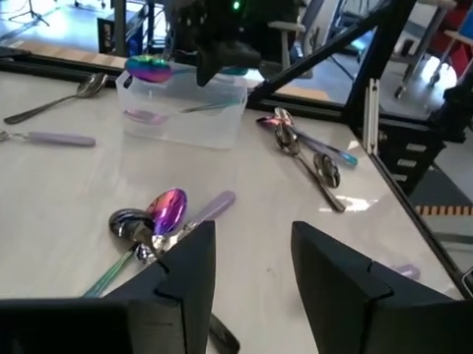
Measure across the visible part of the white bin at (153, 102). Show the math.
True span ≈ 18.9 cm
Edges: (118, 93), (243, 114)
Span in pixels = √((243 - 118)² + (114 - 93)²) = 127 px
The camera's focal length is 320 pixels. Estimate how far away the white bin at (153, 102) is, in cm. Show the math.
Depth = focal length × true span / span in pixels = 320 × 18.9 / 127 = 47.6 cm
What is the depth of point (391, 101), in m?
3.25
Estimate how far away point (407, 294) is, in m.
0.06
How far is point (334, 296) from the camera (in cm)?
7.4
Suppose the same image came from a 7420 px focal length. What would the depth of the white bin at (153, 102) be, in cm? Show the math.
Depth = focal length × true span / span in pixels = 7420 × 18.9 / 127 = 1104.2 cm
